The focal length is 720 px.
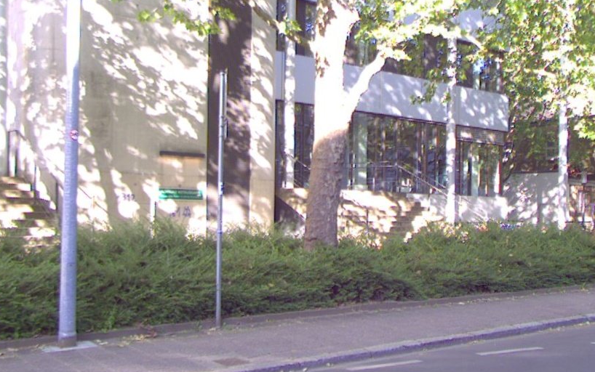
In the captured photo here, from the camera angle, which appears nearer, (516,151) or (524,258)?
(524,258)

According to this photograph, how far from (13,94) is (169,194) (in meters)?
4.27

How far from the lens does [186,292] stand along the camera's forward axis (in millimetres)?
9291

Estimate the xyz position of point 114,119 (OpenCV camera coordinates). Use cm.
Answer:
(-428, -149, 1715)

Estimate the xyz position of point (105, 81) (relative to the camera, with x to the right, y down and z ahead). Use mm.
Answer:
(-4451, -2333, 17040)

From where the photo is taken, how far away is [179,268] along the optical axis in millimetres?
9645

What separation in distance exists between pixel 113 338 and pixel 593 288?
10139 millimetres

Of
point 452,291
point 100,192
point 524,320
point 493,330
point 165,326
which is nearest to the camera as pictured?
point 165,326

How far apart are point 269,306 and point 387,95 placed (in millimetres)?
20549

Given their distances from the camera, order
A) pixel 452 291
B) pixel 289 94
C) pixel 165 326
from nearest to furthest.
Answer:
pixel 165 326 → pixel 452 291 → pixel 289 94

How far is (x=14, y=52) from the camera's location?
17444mm

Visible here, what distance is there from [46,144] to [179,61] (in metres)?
3.81

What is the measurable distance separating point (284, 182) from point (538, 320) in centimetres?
1164

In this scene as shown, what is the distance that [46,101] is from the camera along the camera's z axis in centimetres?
1676

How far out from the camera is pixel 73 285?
8586 millimetres

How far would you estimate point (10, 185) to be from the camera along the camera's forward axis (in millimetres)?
16119

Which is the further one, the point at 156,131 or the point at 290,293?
the point at 156,131

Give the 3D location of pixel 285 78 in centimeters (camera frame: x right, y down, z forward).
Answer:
(-35, -307, 2161)

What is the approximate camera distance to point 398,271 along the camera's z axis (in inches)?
465

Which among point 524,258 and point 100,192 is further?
point 100,192

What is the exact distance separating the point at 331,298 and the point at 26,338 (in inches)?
174

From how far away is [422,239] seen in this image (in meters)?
14.0

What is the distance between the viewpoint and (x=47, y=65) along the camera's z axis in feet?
55.0
